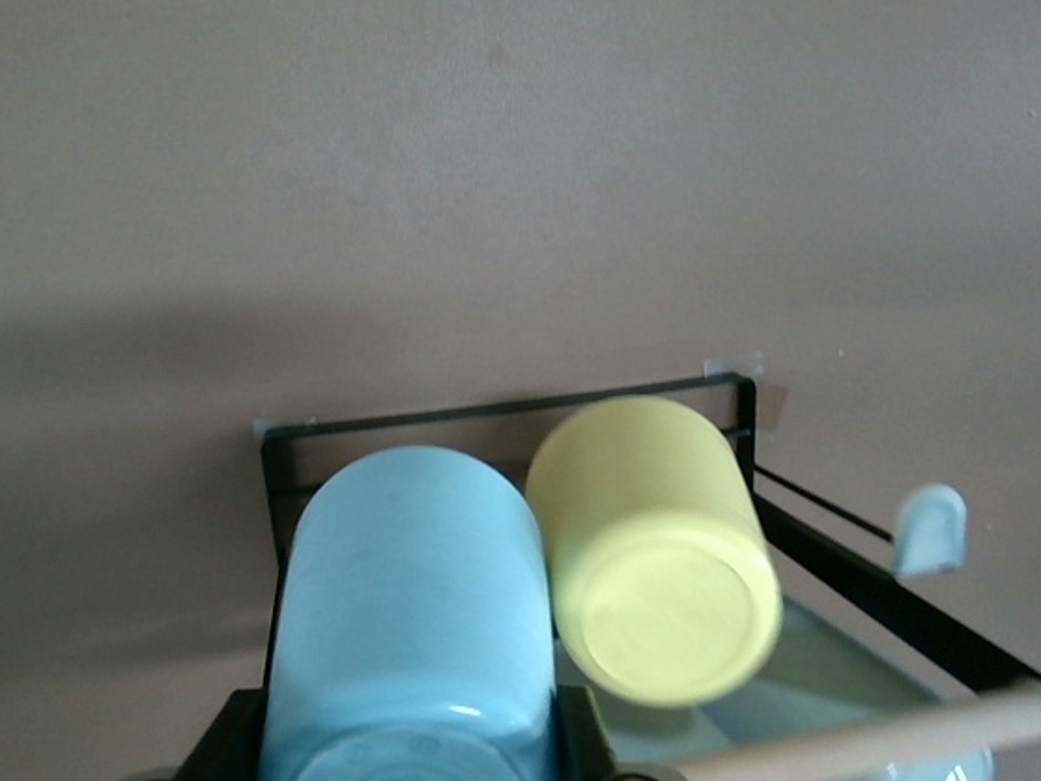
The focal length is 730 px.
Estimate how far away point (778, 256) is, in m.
0.339
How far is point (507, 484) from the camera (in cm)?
18.8
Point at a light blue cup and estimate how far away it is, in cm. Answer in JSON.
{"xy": [408, 750], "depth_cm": 12.5}
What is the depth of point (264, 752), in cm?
13.3
